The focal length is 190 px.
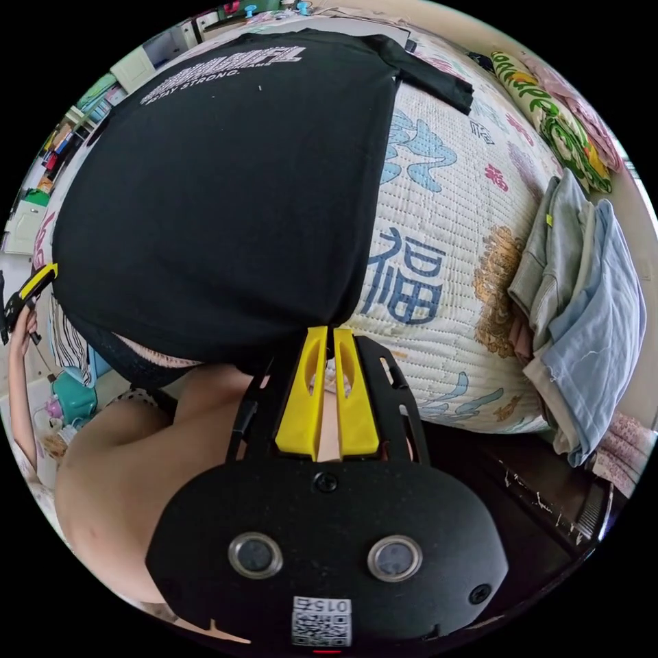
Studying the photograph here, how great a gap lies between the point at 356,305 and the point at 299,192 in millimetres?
131

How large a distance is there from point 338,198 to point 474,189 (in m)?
0.250

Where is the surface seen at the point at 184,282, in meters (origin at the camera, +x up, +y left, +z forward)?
(0.056, 0.153, 0.166)

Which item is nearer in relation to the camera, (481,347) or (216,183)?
(216,183)

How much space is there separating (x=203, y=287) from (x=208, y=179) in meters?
0.128

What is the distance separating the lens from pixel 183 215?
153 millimetres

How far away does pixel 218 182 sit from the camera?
0.152 m

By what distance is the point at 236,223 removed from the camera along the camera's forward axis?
163 millimetres

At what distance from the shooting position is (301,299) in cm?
18.4

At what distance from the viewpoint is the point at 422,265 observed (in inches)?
8.47

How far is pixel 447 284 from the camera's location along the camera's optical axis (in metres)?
0.215

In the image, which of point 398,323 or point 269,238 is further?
point 398,323

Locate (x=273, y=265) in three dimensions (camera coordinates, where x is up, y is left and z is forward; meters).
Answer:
(0.067, 0.055, 0.175)

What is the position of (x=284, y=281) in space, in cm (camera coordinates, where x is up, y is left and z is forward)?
(5.2, 4.3, 17.9)

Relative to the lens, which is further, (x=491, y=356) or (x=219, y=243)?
(x=491, y=356)

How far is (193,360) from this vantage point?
0.182 meters

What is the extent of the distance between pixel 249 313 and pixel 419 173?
29.0cm

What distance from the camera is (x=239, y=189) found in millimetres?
157

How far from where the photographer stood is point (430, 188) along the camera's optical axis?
0.663ft

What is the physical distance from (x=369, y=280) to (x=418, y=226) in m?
0.104

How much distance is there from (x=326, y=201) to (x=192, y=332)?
194 millimetres
